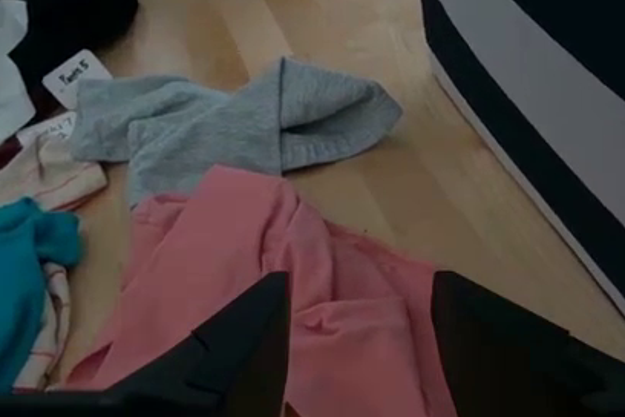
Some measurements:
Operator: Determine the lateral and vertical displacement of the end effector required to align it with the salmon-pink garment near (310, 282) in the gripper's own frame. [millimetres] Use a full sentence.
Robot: To line the gripper up with the salmon-pink garment near (310, 282) in its own frame, it should move 13 millimetres left and 74 millimetres down.
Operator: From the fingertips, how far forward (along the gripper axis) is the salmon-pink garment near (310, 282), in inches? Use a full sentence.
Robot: The fingertips would draw level with the salmon-pink garment near (310, 282) after a forward move of 5.4 inches.
